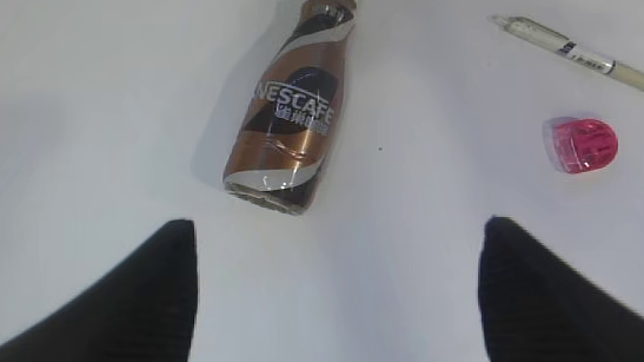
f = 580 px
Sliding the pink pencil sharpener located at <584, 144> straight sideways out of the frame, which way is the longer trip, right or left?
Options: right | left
left
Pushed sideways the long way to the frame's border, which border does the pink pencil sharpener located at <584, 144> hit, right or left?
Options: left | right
left
